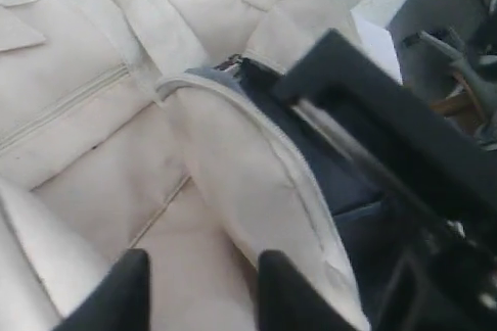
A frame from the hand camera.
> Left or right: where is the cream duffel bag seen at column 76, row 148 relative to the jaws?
Left.
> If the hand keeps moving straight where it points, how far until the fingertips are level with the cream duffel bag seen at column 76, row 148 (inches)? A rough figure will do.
Around 8 in.
